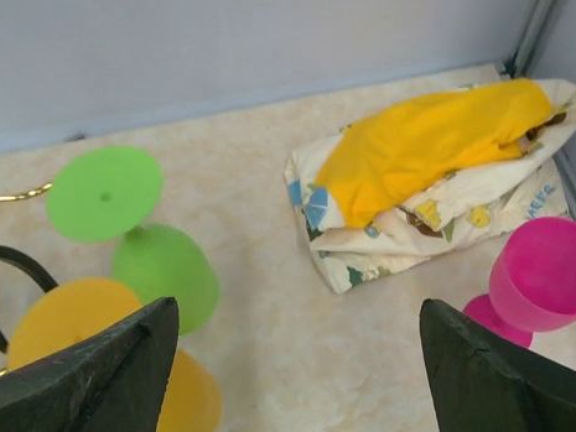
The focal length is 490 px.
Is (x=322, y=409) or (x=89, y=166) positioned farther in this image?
(x=322, y=409)

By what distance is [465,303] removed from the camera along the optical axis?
0.52 meters

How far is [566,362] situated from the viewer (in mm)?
476

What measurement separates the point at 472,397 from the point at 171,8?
1.896 ft

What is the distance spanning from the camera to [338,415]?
473mm

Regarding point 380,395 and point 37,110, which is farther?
point 37,110

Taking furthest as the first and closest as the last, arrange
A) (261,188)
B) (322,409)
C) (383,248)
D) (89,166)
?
(261,188) → (383,248) → (322,409) → (89,166)

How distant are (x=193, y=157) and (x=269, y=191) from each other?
0.12m

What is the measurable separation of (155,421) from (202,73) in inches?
23.34

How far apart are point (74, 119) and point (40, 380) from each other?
2.233ft

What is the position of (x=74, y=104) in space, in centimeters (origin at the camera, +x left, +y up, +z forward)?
(28.7, 15.0, 67.5)

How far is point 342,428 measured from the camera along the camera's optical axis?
0.47m

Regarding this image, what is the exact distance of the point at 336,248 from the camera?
51.6 cm

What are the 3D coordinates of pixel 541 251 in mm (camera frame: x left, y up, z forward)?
(-222, -31, 410)

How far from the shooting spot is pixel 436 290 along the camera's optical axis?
52.8cm

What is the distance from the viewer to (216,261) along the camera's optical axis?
1.872ft

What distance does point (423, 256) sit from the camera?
0.52 m

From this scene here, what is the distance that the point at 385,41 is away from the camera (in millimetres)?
658

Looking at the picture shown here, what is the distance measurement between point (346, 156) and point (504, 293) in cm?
24.9

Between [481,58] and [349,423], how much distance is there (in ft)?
1.79

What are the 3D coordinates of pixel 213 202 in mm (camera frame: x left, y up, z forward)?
(92, 16, 613)

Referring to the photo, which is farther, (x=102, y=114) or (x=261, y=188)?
(x=102, y=114)

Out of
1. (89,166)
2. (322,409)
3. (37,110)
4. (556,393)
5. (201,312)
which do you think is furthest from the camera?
(37,110)
